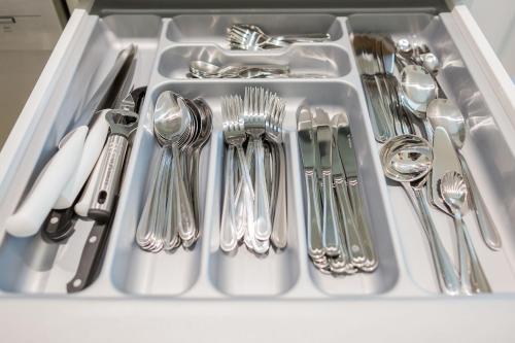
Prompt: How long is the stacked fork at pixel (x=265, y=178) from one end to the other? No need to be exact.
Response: 18 cm

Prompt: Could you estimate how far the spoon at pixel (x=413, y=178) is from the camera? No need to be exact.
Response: 53 cm

